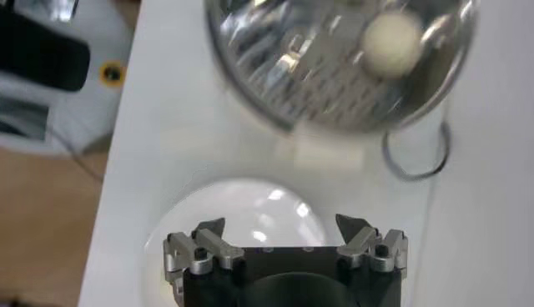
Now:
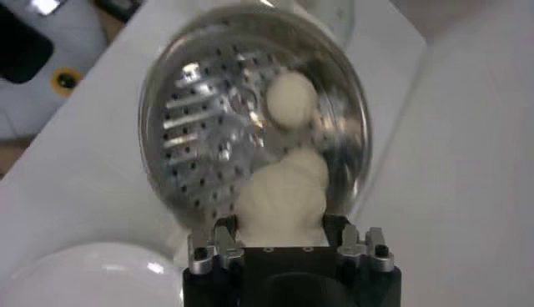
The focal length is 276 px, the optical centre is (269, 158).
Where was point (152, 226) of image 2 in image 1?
[249, 160]
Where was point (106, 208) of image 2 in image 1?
[203, 156]
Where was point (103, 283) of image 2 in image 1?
[226, 221]
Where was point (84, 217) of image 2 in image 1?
[188, 169]
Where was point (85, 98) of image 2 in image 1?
[143, 58]
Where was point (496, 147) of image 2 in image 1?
out of view
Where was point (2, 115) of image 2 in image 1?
[78, 124]
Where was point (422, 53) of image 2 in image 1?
out of view
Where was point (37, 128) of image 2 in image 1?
[108, 125]
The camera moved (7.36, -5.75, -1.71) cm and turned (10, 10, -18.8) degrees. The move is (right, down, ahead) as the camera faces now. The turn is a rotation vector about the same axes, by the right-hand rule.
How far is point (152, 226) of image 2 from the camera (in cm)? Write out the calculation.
In image 1: (249, 160)
Lens distortion: small
Without the rotation = (249, 160) rotated by (-10, -10, 18.8) degrees = (192, 194)
Parallax in x = 192 - 152 = 40 px
Pixels from centre = 192 - 269 = -77 px
Depth = (focal length · move right - pixels from centre · move ahead) / parallax = (276 · 7.36 - (-77) · (-1.71)) / 40 = (2031.36 - 131.67) / 40 = 1899.69 / 40 = 47.5 cm
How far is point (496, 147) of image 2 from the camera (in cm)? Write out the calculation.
In image 1: out of view, so can't triangulate
Depth ≈ 46.9 cm
